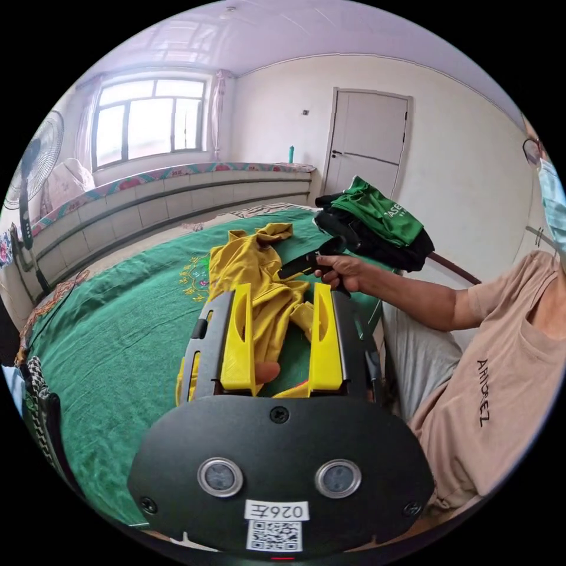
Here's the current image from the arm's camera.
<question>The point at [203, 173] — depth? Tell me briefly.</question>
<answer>The depth of the point at [203, 173] is 108.2 centimetres.</answer>
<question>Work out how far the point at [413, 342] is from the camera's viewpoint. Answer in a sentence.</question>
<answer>The distance from the camera to the point at [413, 342] is 29.5 centimetres.</answer>
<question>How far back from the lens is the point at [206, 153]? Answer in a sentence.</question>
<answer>The estimated depth of the point at [206, 153] from the camera is 248.7 centimetres.</answer>
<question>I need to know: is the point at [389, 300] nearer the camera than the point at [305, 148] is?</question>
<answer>yes</answer>
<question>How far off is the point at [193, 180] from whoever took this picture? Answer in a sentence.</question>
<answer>The point at [193, 180] has a depth from the camera of 105.9 centimetres.</answer>
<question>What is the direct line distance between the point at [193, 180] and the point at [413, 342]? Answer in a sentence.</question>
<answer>The vector from the point at [193, 180] to the point at [413, 342] has a length of 161.7 centimetres.</answer>
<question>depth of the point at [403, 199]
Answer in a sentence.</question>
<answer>The distance from the camera to the point at [403, 199] is 173.3 centimetres.</answer>
